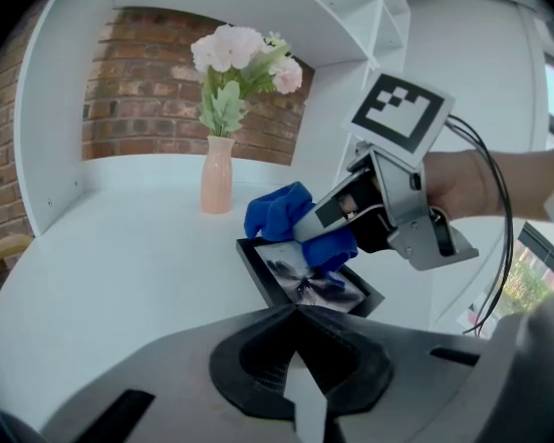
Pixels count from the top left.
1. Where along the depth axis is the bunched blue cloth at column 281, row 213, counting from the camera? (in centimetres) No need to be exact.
It's about 16 centimetres away.
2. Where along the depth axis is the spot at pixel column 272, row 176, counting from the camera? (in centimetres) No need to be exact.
It's about 59 centimetres away.
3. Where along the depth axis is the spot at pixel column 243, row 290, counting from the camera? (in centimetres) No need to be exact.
It's about 13 centimetres away.
